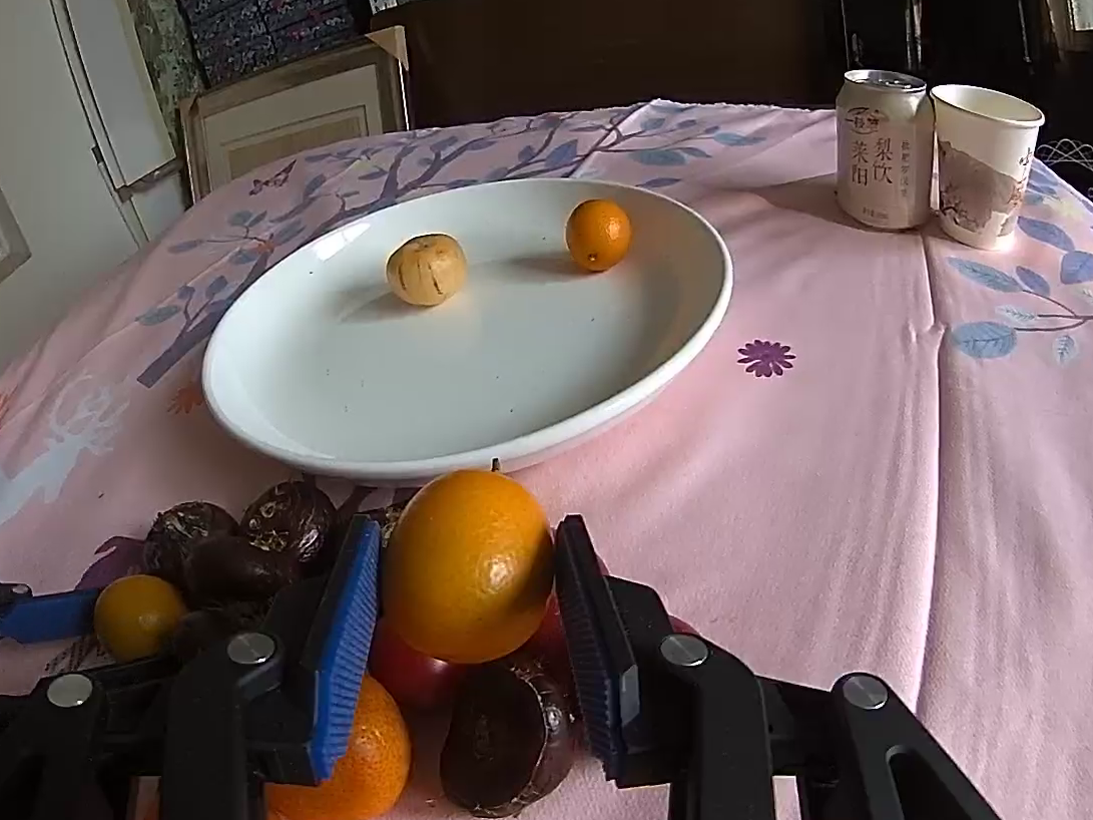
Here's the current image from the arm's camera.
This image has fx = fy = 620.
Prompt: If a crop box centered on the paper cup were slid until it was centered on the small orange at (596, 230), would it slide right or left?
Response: Left.

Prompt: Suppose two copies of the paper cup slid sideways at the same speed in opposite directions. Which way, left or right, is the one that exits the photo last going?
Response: Left.

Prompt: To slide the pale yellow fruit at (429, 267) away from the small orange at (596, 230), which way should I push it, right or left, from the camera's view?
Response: Left.

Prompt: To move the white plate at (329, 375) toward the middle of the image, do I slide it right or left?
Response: Right.

